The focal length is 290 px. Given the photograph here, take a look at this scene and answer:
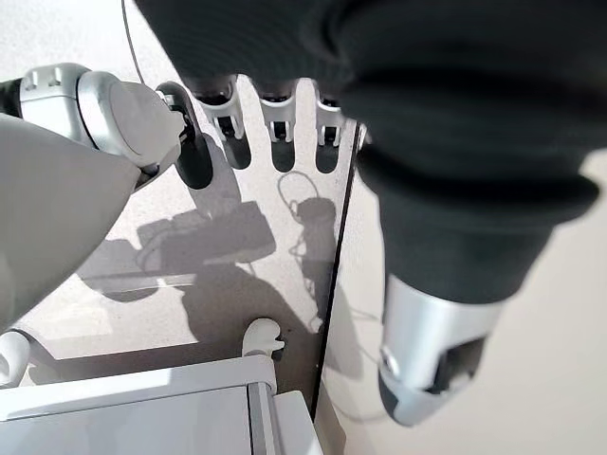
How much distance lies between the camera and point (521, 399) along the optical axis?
11.89 inches

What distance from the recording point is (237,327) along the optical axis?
0.76 meters

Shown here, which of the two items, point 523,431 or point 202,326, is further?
point 202,326

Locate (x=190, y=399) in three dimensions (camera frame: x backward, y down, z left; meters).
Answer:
(-0.566, 0.286, 0.207)

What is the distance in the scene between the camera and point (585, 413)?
0.24 m

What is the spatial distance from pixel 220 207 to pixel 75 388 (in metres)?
0.45

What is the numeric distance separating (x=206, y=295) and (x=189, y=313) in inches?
2.52

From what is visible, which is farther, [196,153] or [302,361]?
[302,361]

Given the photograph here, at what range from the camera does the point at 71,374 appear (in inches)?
28.99

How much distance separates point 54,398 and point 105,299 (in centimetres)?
21.1

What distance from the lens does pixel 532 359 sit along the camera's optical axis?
29.1 centimetres

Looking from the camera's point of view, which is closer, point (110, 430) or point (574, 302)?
point (574, 302)

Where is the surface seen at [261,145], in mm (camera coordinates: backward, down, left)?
(-626, -223, 79)

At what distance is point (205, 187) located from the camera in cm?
62.4

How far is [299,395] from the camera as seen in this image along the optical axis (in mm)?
611

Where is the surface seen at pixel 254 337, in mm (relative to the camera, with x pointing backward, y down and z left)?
(-716, 215, 107)

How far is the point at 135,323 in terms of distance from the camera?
71.8 centimetres

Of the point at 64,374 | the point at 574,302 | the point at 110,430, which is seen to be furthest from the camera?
the point at 64,374

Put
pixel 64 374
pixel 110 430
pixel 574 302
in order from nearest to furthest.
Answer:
pixel 574 302, pixel 110 430, pixel 64 374

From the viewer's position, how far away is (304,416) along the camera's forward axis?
575 mm

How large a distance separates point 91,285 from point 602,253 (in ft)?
2.74

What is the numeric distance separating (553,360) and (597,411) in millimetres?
46

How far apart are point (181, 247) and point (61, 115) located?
1.520ft
